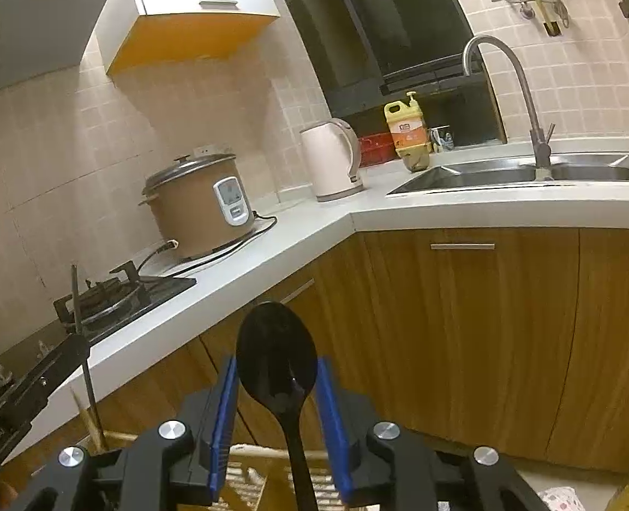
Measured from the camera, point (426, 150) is 1.143 meters away.
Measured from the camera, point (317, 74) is 1.395 meters away.
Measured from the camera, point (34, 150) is 0.712 meters away.
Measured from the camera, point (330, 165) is 0.996 meters away.
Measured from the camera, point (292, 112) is 1.218 meters away.
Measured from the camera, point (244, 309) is 0.579 meters away.
